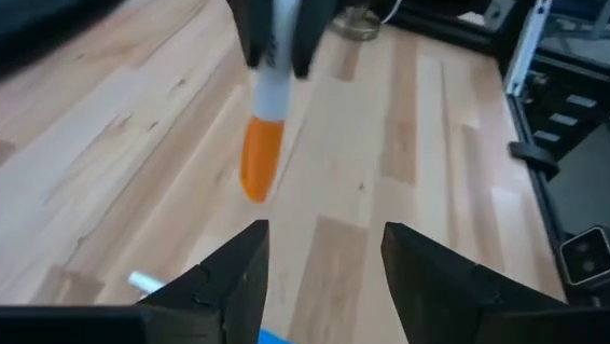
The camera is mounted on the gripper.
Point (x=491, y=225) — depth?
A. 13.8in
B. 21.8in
A
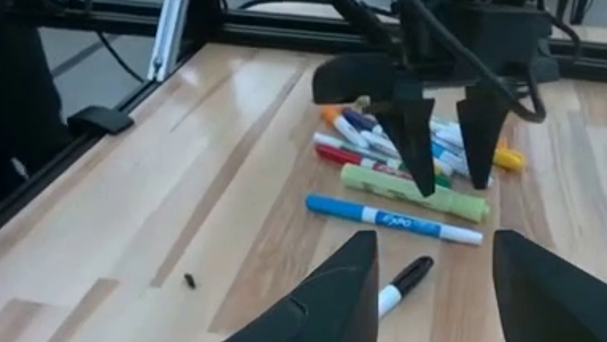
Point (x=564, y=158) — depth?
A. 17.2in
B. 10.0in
A
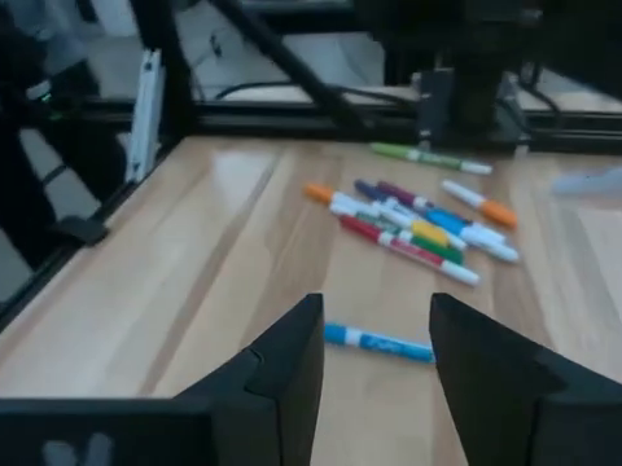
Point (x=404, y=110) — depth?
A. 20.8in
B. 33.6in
A
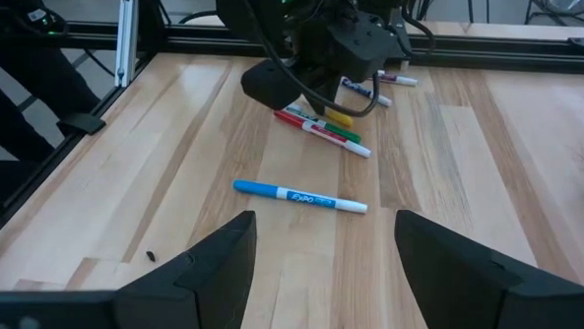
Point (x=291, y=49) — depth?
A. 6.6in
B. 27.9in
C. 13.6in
C
